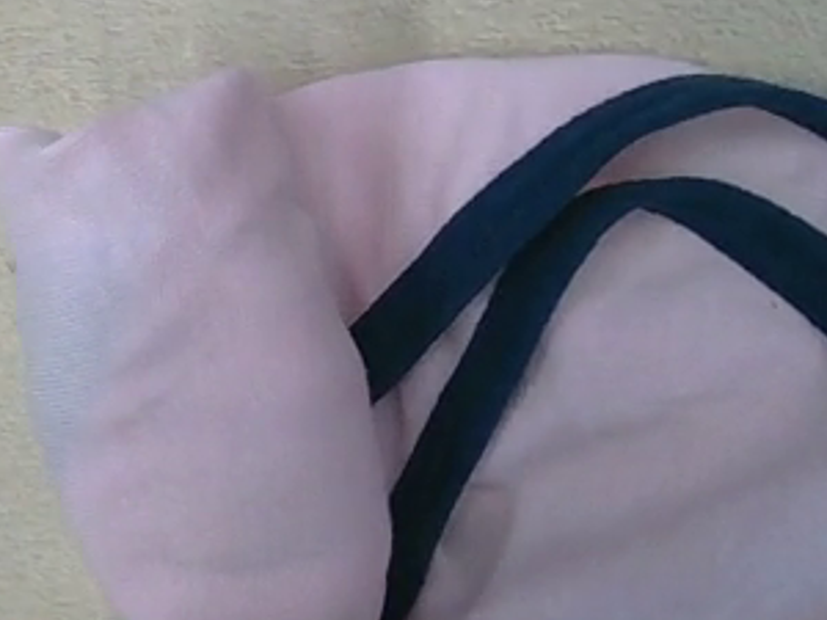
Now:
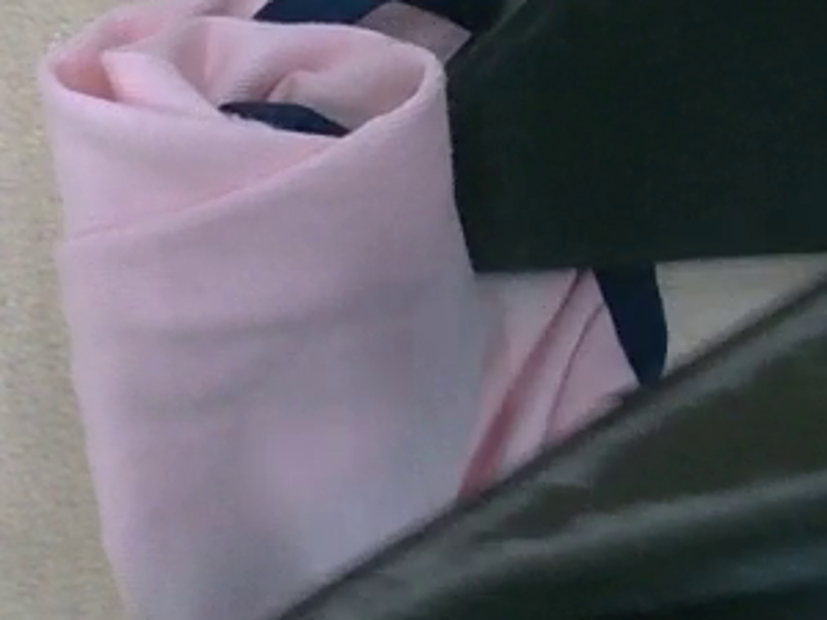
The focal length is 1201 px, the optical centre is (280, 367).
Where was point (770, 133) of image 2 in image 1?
moved
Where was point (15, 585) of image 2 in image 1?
out of view
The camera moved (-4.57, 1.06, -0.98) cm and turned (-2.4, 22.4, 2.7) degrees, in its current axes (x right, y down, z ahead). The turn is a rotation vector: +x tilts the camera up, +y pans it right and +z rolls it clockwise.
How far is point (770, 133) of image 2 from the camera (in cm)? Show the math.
In image 1: it moved, so can't triangulate
Depth by eye ≈ 12.6 cm
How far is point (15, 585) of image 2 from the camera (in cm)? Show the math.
In image 1: out of view, so can't triangulate
Depth by eye ≈ 15.7 cm
